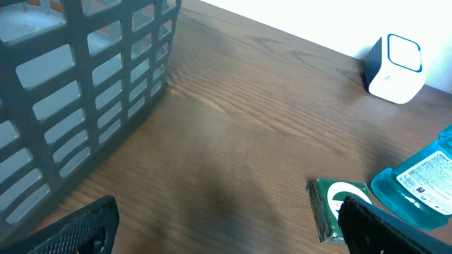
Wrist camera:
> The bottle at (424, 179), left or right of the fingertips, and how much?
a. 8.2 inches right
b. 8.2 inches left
a
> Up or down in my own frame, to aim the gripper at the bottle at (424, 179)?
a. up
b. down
b
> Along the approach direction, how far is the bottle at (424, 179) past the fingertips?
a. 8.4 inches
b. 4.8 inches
b
